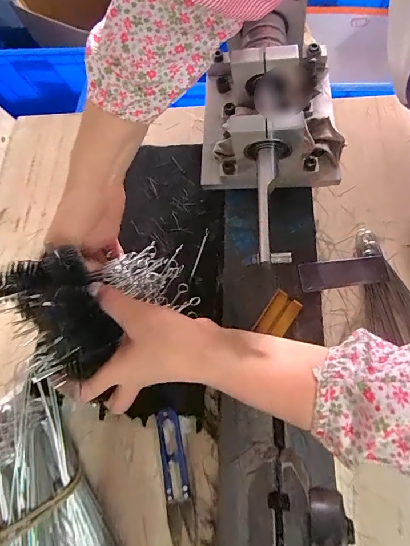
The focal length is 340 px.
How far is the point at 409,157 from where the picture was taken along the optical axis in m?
0.392

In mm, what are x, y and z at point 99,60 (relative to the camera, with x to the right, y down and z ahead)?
(-89, -181, 258)

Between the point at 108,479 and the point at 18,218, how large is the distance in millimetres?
327

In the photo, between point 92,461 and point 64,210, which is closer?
point 64,210

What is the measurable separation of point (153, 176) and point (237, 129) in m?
0.215

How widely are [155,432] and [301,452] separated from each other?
0.148 metres

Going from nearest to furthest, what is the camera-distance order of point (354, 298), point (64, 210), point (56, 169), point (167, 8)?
1. point (167, 8)
2. point (64, 210)
3. point (354, 298)
4. point (56, 169)

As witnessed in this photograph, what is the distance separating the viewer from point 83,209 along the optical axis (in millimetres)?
329

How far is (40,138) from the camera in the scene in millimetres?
498

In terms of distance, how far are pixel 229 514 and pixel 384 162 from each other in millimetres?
395

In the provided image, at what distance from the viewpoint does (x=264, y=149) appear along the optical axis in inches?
10.50

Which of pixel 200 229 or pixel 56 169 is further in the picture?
pixel 56 169

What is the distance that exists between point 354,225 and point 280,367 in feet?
0.715

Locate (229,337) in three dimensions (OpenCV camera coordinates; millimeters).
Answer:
(22, 44, 292)

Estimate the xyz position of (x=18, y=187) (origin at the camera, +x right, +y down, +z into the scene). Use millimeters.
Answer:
(-264, -131, 497)

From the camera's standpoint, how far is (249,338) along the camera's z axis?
29.5 centimetres

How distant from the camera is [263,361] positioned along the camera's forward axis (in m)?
0.272

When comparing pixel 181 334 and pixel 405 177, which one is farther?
pixel 405 177

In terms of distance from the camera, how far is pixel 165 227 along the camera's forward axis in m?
0.432

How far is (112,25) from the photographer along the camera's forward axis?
249 mm

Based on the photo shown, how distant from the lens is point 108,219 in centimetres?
36.1

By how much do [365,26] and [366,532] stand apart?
34.96 inches

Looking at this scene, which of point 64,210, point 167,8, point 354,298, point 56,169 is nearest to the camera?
point 167,8
